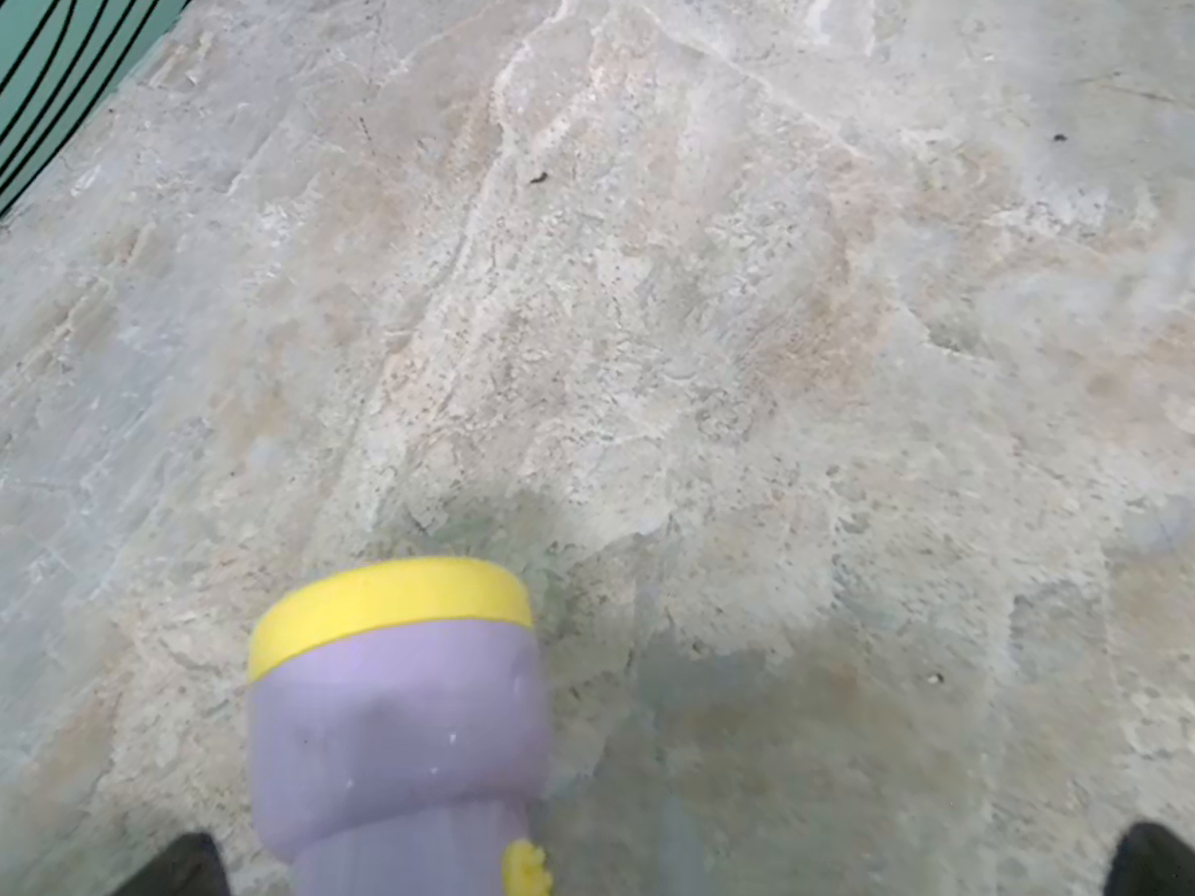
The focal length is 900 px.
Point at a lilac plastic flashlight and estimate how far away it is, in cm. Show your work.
Position in the image: (400, 687)
Edge pixels: (286, 859), (531, 842)
Span in pixels = √((531 - 286)² + (859 - 842)²) = 246 px
Physical span ≈ 3.5 cm
Distance = focal length · physical span / span in pixels = 900 · 3.5 / 246 = 12.8 cm
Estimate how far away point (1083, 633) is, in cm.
16.9
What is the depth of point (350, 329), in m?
0.220
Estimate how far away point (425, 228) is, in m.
0.237
